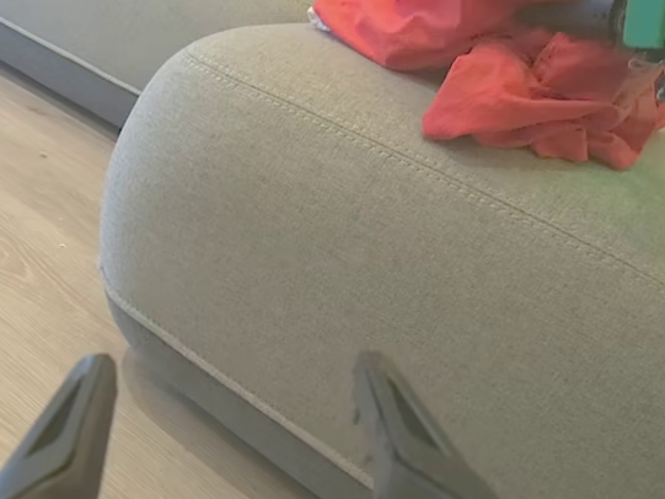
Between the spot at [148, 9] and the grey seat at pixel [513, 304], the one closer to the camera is the grey seat at pixel [513, 304].
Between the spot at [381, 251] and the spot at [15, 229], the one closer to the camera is the spot at [381, 251].
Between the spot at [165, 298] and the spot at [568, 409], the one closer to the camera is the spot at [568, 409].
